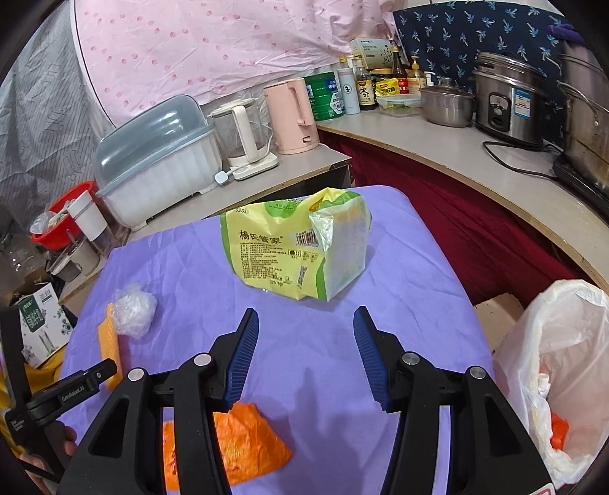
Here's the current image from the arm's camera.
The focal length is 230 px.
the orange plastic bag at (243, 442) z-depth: 0.137 meters
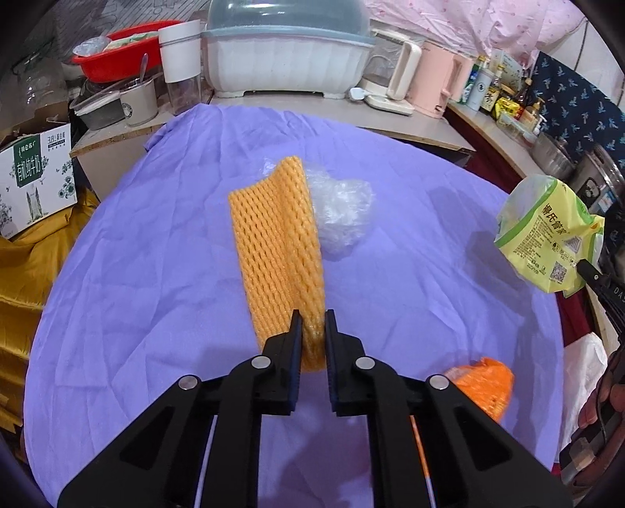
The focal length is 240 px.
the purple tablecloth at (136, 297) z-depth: 0.159 meters
